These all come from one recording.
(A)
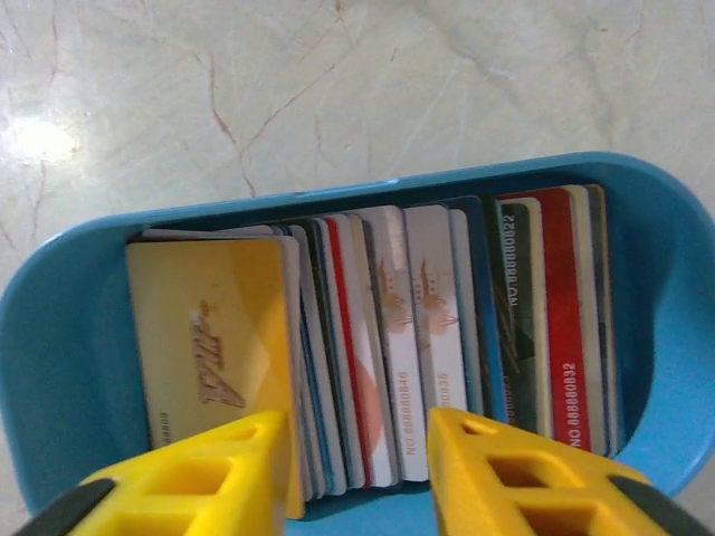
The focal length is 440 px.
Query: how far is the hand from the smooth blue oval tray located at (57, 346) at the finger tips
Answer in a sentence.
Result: That's about 95 mm.
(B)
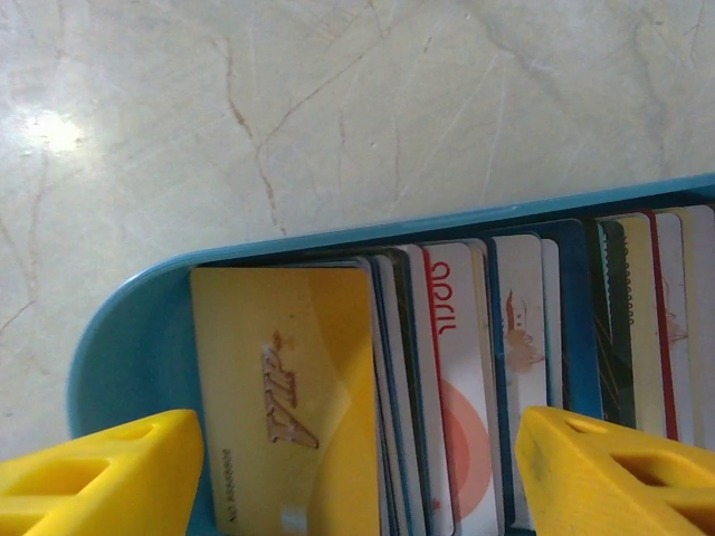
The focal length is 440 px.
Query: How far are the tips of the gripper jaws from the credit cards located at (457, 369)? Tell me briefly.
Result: 38 mm.
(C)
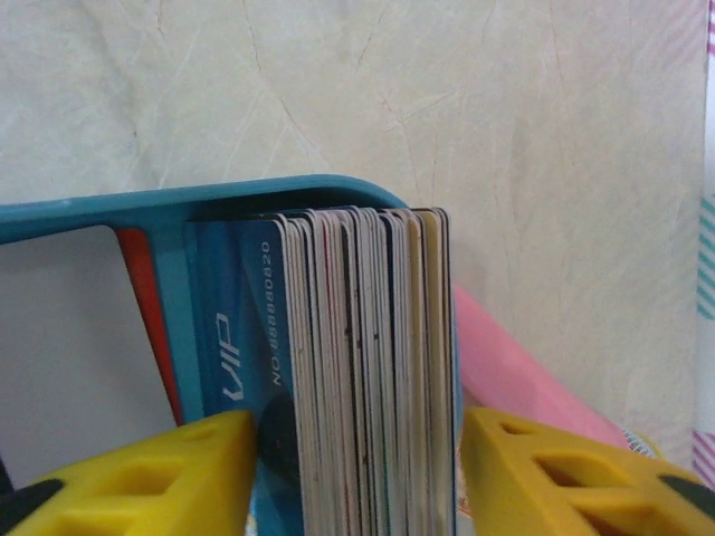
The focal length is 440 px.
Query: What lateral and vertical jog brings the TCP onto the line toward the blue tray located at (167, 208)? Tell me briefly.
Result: About 50 mm left and 36 mm up.
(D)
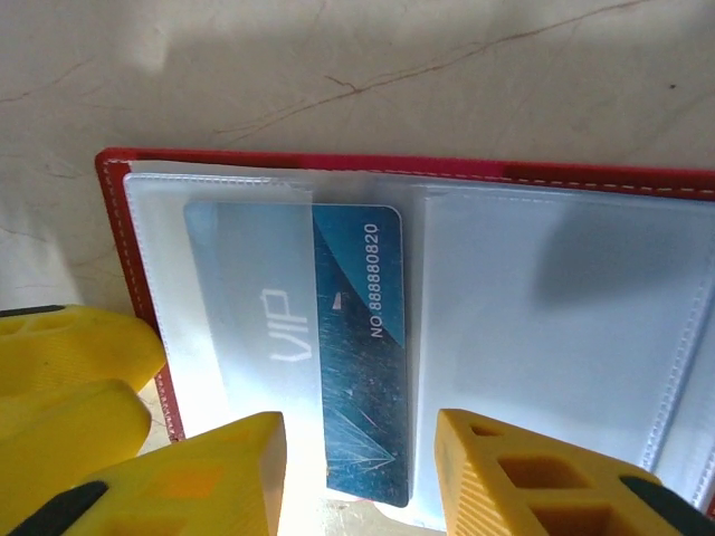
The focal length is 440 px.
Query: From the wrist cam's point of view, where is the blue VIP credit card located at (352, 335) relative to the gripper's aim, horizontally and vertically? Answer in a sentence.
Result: The offset is 2 mm left and 13 mm up.
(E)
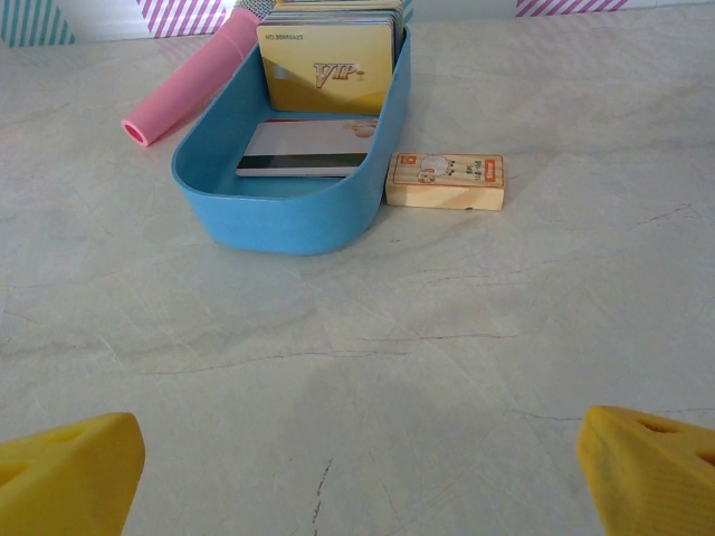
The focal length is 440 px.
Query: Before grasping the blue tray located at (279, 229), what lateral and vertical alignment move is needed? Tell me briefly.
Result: 35 mm left and 0 mm up, then it's aligned.
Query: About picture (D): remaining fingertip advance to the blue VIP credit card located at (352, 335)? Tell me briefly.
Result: About 18 mm.
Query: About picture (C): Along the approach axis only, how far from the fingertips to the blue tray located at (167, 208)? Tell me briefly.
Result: 42 mm ahead.
